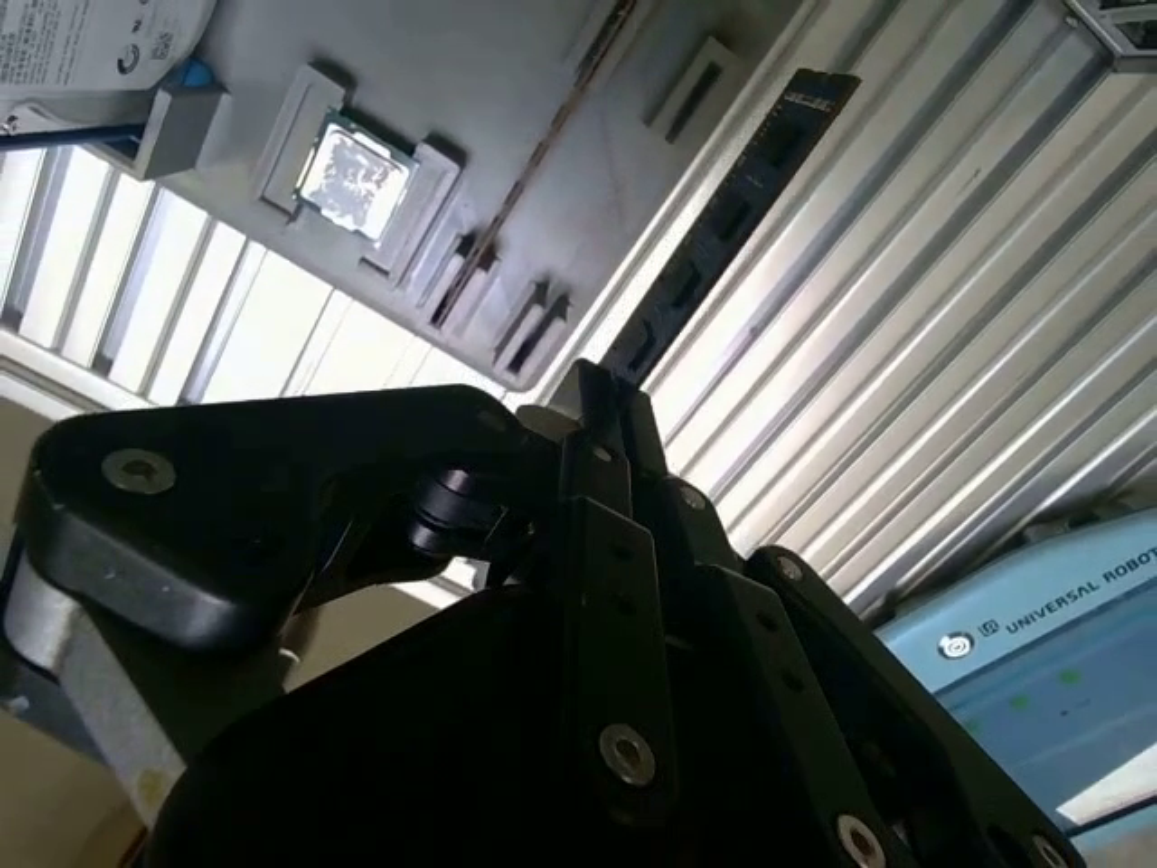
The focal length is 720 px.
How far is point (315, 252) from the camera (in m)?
0.29
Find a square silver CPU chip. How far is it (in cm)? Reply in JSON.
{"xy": [357, 176], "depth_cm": 26.5}
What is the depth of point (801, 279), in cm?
30.1
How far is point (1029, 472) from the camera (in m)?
0.34
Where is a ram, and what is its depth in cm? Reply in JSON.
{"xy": [724, 217], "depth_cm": 14.5}
